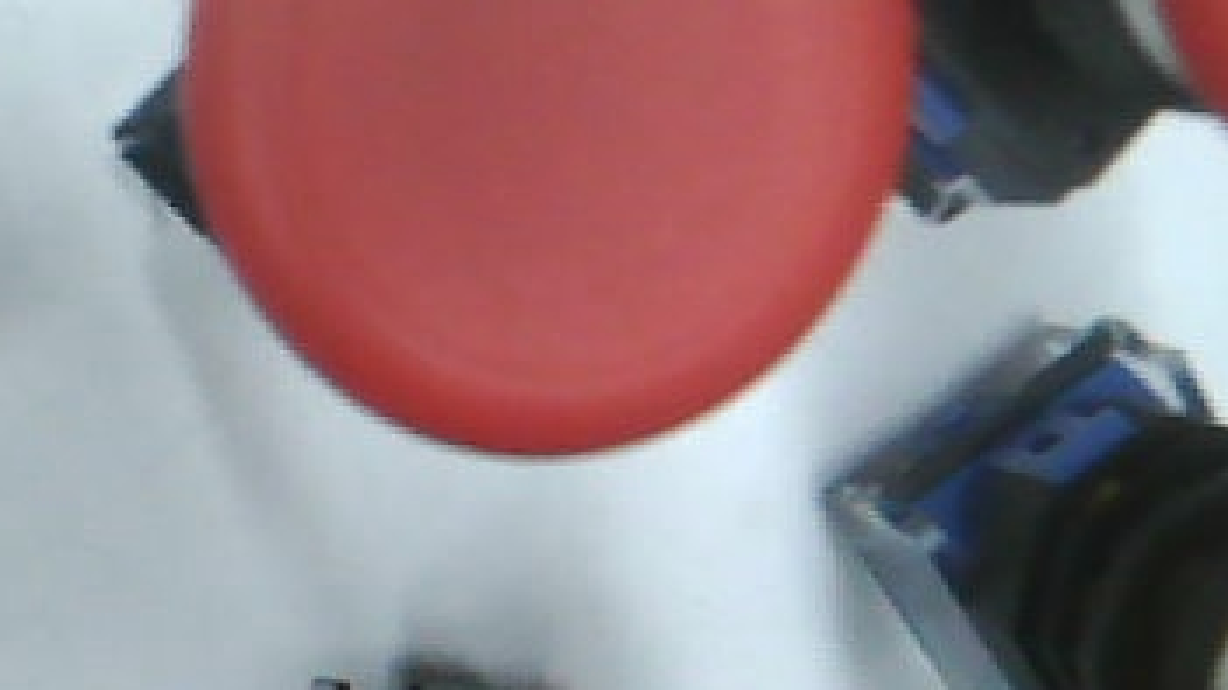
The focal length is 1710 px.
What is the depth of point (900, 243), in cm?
17.3
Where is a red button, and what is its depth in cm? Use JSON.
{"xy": [551, 99], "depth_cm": 8.6}
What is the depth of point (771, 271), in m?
0.092
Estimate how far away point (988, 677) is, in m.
0.165
